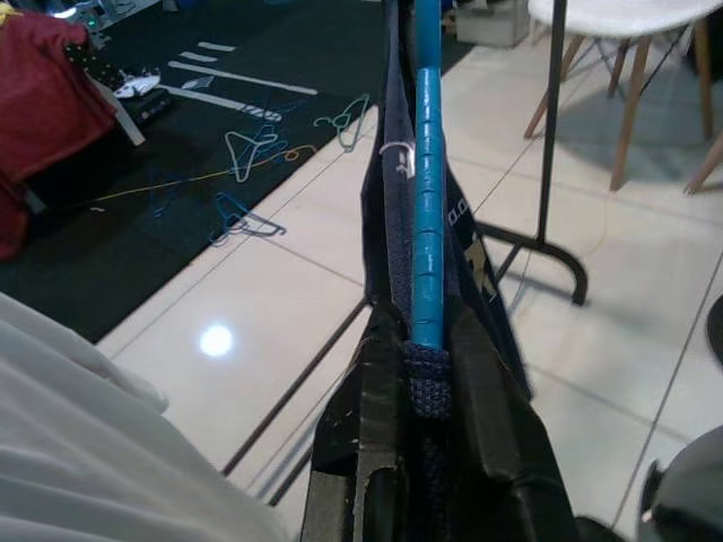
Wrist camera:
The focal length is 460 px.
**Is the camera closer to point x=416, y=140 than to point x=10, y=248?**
yes

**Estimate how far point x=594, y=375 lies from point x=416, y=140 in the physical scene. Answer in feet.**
approx. 3.0 feet

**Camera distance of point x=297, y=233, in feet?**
approx. 4.1 feet

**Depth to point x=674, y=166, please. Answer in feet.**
approx. 4.0 feet

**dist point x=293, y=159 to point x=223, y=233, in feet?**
approx. 1.1 feet

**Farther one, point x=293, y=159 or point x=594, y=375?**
point x=293, y=159

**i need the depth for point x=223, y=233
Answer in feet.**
approx. 4.2 feet

